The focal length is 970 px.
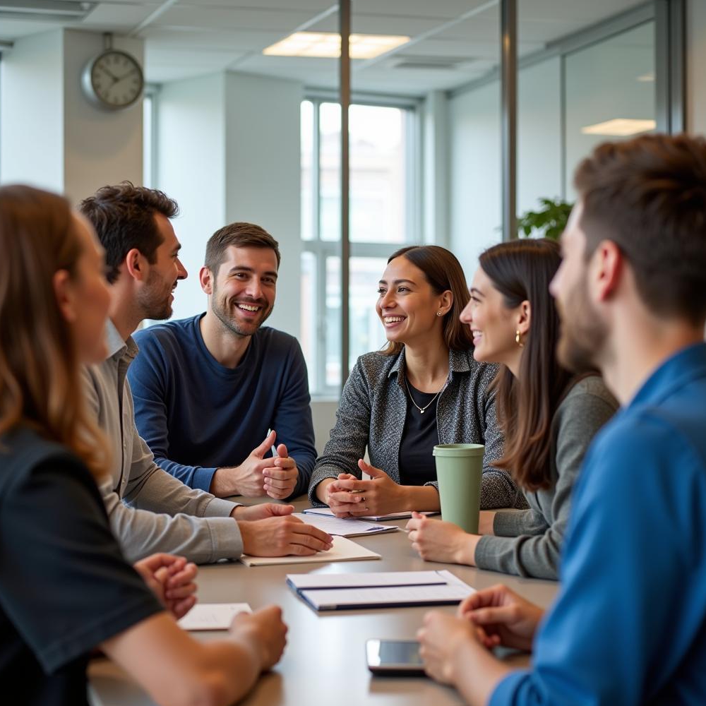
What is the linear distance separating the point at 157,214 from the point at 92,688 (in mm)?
1349

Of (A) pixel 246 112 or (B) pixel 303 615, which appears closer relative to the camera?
(B) pixel 303 615

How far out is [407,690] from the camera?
1.15 m

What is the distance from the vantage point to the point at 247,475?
2.50 m

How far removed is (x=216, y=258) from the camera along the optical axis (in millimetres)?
3109

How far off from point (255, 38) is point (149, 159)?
52.9 inches

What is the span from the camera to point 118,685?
1.15 m

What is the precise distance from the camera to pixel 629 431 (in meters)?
0.89

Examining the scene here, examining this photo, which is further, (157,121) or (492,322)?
(157,121)

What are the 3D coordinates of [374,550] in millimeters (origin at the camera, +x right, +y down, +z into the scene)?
(42, 387, 1903)

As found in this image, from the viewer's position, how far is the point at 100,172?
5442 millimetres

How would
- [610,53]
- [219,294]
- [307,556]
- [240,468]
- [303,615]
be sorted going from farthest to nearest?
[610,53]
[219,294]
[240,468]
[307,556]
[303,615]

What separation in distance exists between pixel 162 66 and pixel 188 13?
3.49 ft

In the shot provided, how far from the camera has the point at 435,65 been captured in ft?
21.2

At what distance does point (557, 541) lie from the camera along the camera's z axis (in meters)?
1.63

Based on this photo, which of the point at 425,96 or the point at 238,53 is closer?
the point at 238,53

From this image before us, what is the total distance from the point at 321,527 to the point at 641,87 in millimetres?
4067

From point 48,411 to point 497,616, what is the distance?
0.64 m

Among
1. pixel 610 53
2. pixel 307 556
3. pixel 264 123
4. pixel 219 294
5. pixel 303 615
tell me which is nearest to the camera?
pixel 303 615

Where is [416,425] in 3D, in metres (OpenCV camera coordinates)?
(0.18, 0.20, 2.68)

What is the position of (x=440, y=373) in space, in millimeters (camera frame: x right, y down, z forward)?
(250, 57, 2760)

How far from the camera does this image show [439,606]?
4.90 ft

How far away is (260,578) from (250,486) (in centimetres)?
83
